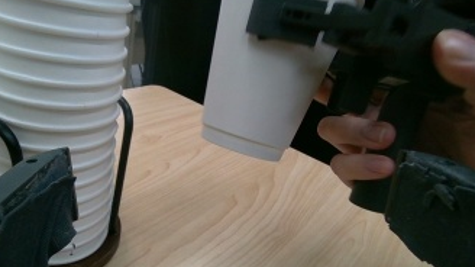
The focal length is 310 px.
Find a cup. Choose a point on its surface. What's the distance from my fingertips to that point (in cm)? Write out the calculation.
Where the fingertips would meet: pixel (226, 171), depth: about 11.2 cm
Cup: pixel (267, 73), depth: about 18.2 cm
Ahead = object depth - fingertip depth = 18.2 - 11.2 = 7.0 cm
Right of the fingertips: about 3.0 cm
Down from the fingertips: about -5.3 cm
Distance = sqrt(ahead^2 + right^2 + down^2) = sqrt(7.0^2 + 3.0^2 + (-5.3)^2) = 9.3 cm
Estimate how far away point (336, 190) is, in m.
0.432
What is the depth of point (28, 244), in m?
0.069
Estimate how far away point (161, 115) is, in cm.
55.6
